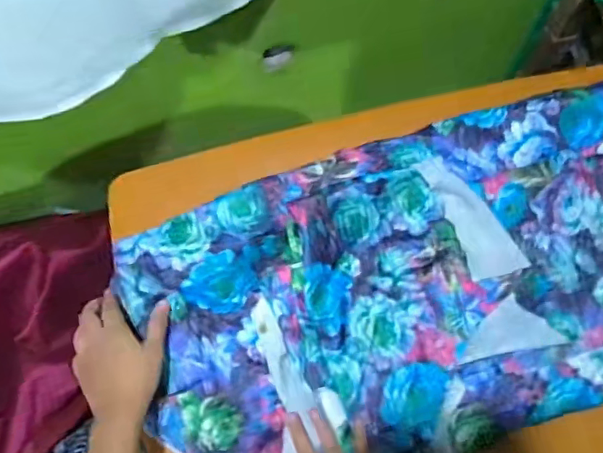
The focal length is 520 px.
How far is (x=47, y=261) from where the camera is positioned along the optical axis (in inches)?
42.48

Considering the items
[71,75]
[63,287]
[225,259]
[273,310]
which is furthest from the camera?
[63,287]

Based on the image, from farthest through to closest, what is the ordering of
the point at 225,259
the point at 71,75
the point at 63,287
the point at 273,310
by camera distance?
1. the point at 63,287
2. the point at 71,75
3. the point at 225,259
4. the point at 273,310

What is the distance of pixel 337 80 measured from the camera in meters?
1.300

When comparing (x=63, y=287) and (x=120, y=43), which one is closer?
(x=120, y=43)

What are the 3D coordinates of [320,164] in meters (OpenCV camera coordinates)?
(0.024, -0.067, 0.598)

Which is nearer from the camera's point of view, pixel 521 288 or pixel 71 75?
pixel 521 288

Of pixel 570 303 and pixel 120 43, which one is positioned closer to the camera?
pixel 570 303

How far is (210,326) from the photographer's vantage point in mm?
532

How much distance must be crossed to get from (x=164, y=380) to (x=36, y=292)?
65.9 centimetres

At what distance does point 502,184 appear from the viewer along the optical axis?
0.587 metres

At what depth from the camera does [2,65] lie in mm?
695

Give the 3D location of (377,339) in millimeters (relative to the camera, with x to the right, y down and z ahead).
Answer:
(77, 115, 509)

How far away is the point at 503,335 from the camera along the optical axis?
519mm

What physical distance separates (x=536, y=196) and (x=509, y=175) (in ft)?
0.129

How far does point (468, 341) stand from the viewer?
20.45 inches

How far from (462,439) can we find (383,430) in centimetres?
8.3

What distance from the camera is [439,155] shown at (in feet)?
1.960

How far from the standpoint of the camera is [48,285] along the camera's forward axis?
108.5 cm

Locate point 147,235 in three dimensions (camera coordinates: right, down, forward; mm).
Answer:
(-163, 13, 584)

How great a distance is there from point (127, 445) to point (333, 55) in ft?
3.381

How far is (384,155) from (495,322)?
222mm

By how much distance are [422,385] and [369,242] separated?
0.167 meters
